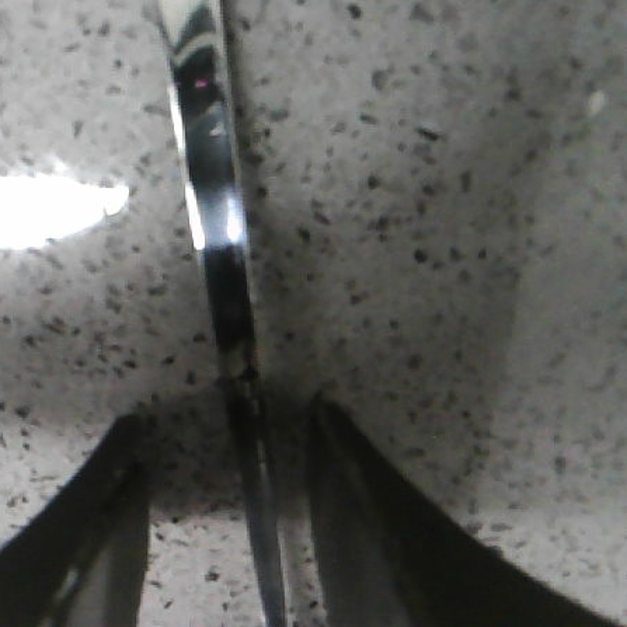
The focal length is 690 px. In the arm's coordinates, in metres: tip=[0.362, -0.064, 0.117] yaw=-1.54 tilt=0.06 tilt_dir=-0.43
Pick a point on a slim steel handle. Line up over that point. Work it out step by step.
Slim steel handle: at (218, 234)
Where the gripper would land: (232, 446)
Error right in the picture ~ -0.002 m
Error up in the picture ~ 0.039 m
Picture right, in the arm's axes = (cos(yaw), sin(yaw)) = (cos(-1.54), sin(-1.54)) = (0.031, -1.000)
Picture up, in the arm's axes = (-sin(yaw), cos(yaw)) = (1.000, 0.031)
Move = error right * picture right + error up * picture up = -0.002 * (0.031, -1.000) + 0.039 * (1.000, 0.031) = (0.039, 0.003) m
Goal = tip + move = (0.362, -0.064) + (0.039, 0.003) = (0.401, -0.061) m
Length of the move = sqrt(0.039**2 + 0.003**2) = 0.039 m
Already lined up (within 0.02 m)? 0.039 >= 0.02, so no
